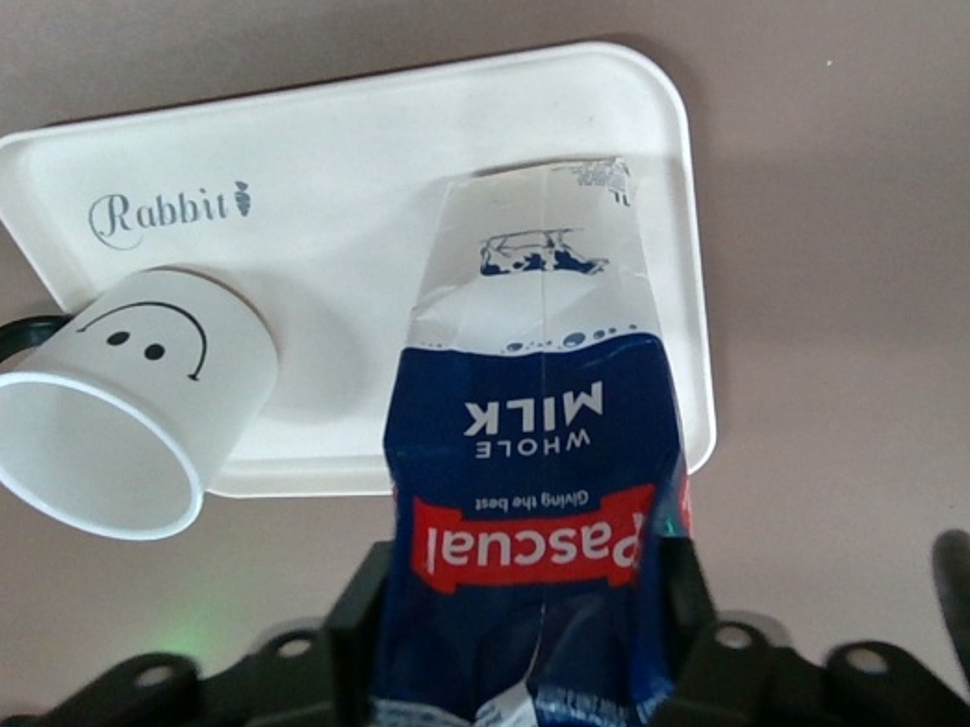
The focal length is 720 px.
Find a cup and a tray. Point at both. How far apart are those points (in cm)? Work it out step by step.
Cup: pixel (112, 427), depth ≈ 31.8 cm
Tray: pixel (301, 195), depth ≈ 30.2 cm
Gap in the image plane ≈ 13.6 cm
Depth gap = 31.8 − 30.2 = 1.6 cm
Straight-line distance = √(gap in the image plane² + depth gap²) = √(13.6² + 1.6²) = 13.7 cm
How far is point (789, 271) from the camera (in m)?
0.303
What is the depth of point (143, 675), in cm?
10.3
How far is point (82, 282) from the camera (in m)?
0.334
